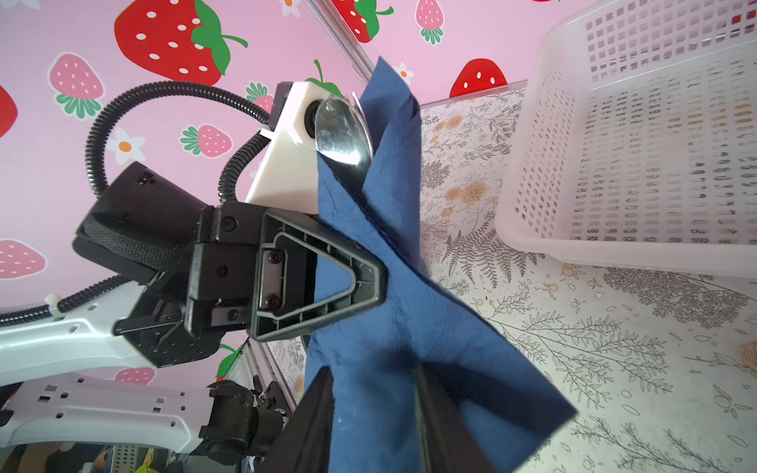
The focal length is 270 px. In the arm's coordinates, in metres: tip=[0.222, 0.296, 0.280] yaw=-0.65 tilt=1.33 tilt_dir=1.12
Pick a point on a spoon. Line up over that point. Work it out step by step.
Spoon: pixel (342, 130)
Spot straight below the gripper: (389, 390)
Error right in the image: about 0.021 m, after correcting for the viewing angle (in raw pixels, the point is left of the landing spot)
Error up in the image: about 0.080 m
Image right, in the arm's axes = (cos(yaw), sin(yaw)) = (cos(-0.65), sin(-0.65)) = (0.796, -0.605)
Image up, in the arm's axes = (-sin(yaw), cos(yaw)) = (0.605, 0.796)
Move = error right * image right + error up * image up = 0.021 * (0.796, -0.605) + 0.080 * (0.605, 0.796) = (0.065, 0.051) m
Goal = tip + move = (0.222, 0.296) + (0.065, 0.051) = (0.287, 0.347) m
Length of the move = sqrt(0.065^2 + 0.051^2) = 0.083 m
Lined up to begin with (within 0.02 m)? 0.083 >= 0.02, so no
